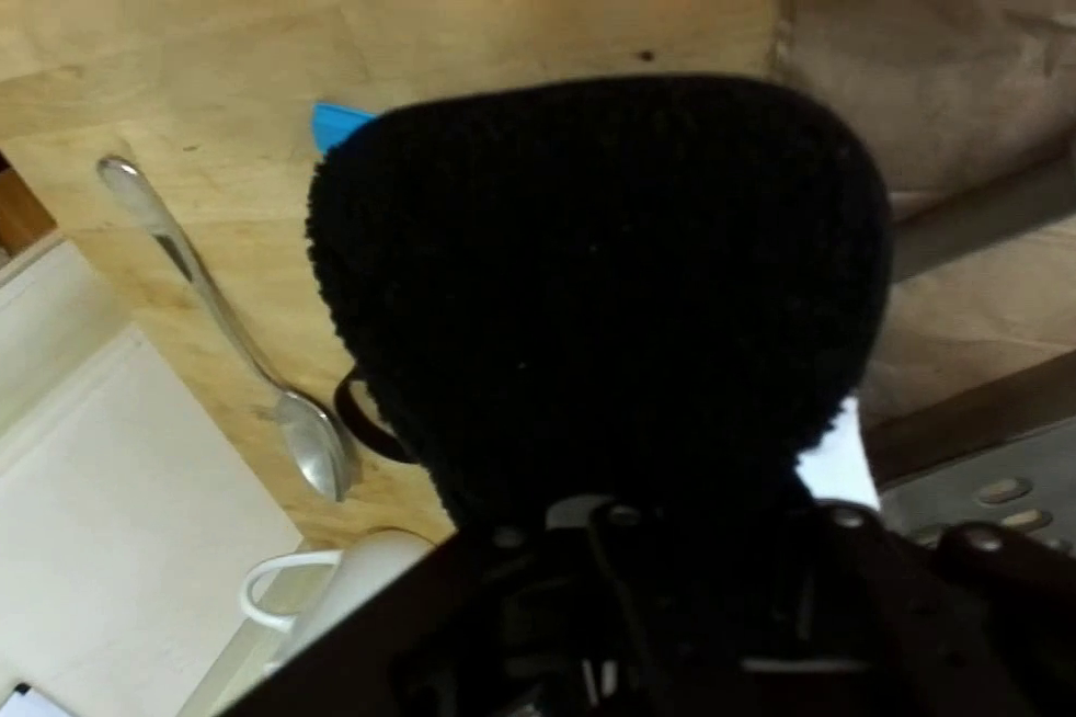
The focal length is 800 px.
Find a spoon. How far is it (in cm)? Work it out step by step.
Location: (216, 308)
Edges: (119, 157), (346, 490)
Size in the image = √((346 - 119)² + (490 - 157)²) = 403 px
Actual size ≈ 19.1 cm
Depth = focal length · actual size / size in the image = 800 · 19.1 / 403 = 37.9 cm
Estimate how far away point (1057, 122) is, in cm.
18.5
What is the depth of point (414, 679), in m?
0.094
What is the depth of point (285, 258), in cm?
33.9
